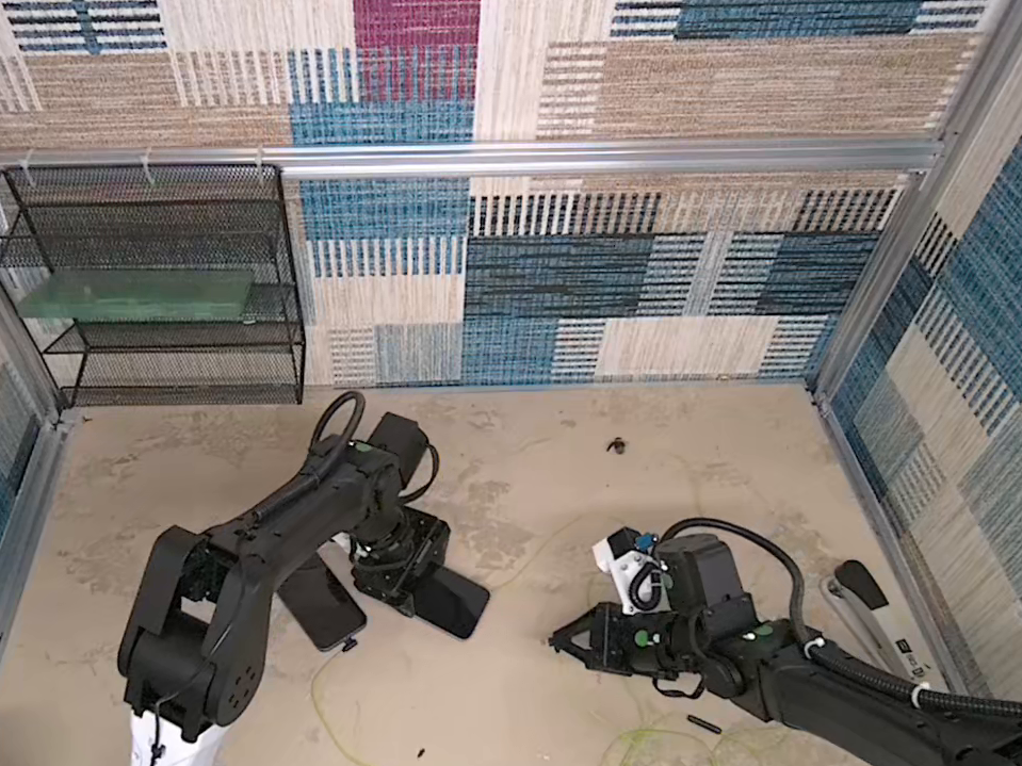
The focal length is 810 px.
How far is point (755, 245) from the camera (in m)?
1.09
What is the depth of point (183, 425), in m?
1.20
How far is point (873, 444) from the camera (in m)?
1.16
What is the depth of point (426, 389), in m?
1.27
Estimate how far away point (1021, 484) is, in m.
0.88
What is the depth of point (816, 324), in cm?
119.3
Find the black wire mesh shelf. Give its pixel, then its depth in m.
(152, 284), 1.078 m
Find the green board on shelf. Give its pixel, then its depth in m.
(46, 295), 1.048 m
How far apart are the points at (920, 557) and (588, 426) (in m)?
0.46
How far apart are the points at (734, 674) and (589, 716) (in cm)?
28.8
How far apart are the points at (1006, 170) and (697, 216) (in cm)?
32.7
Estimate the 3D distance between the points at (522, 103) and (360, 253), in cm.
28.6
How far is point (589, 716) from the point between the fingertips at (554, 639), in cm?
10.9
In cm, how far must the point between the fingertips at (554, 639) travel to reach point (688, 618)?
20.9
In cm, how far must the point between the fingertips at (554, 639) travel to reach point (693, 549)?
22.3
